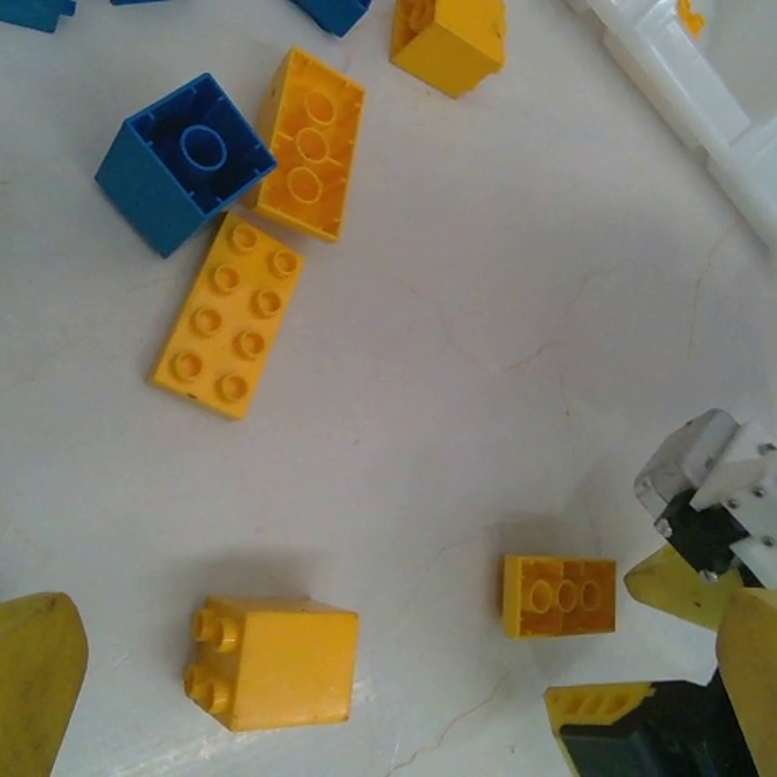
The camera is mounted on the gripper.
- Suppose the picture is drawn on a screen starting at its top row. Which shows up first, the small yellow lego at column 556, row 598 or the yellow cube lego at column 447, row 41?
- the yellow cube lego
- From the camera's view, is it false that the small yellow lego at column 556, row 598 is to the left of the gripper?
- yes
